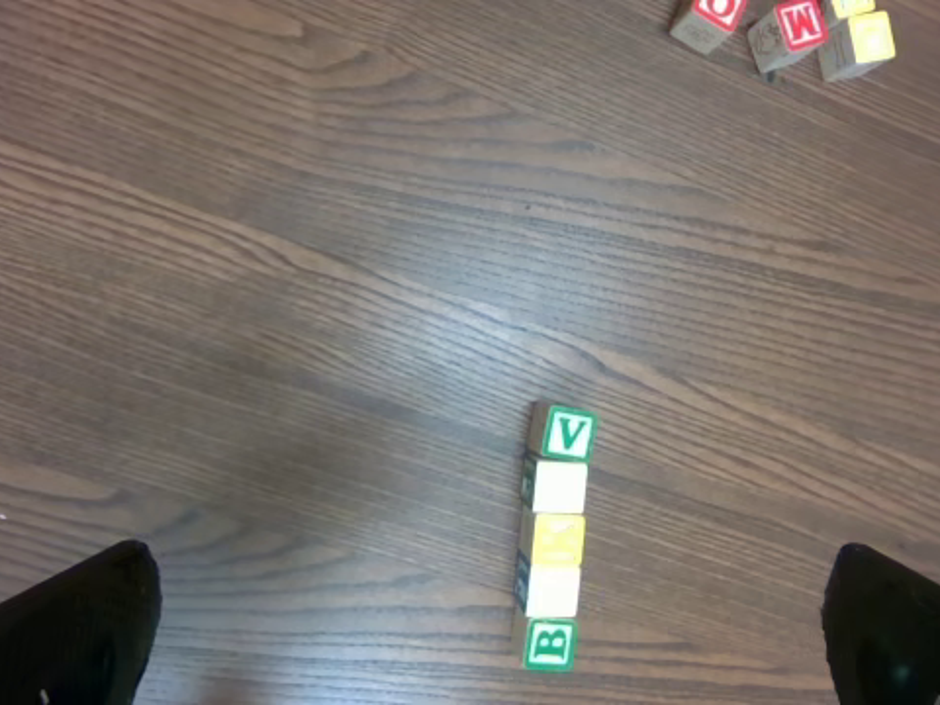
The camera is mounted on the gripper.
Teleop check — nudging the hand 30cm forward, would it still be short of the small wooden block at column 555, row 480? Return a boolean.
false
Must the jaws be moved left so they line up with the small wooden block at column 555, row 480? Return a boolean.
false
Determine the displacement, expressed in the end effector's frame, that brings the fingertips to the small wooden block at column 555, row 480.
right: 4.2cm; down: 15.4cm; forward: 22.5cm
